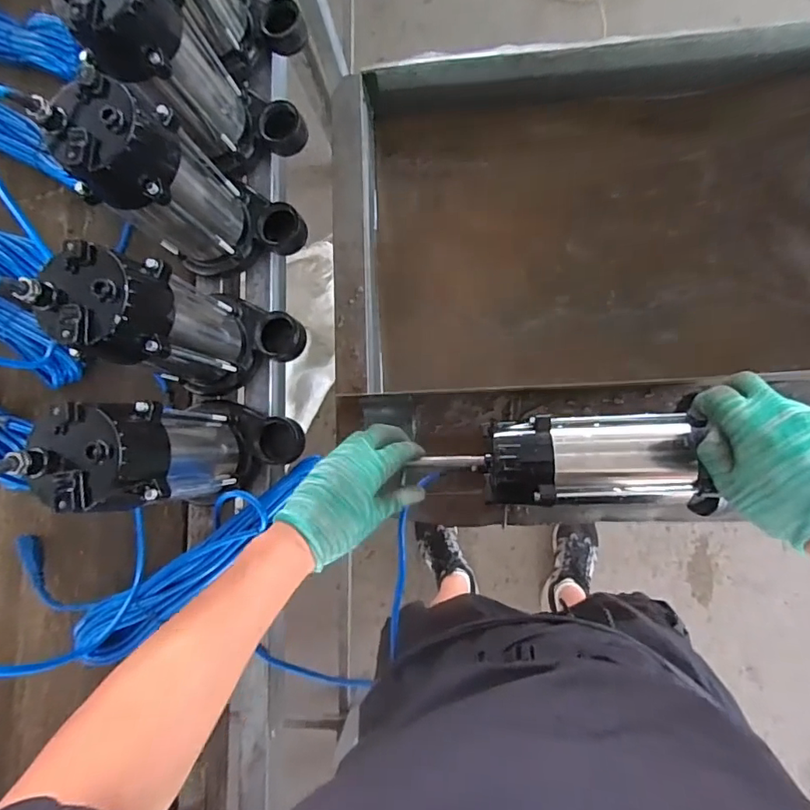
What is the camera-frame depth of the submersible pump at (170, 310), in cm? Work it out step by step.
Opposite edges: (19, 279), (289, 362)
Actual size parallel to the image plane: about 28.7 cm
Apparent size = sqrt((289 - 19)^2 + (362 - 279)^2) = 282 px
Focal length: about 500 px
Depth = focal length * actual size / apparent size = 500 * 28.7 / 282 = 50.9 cm
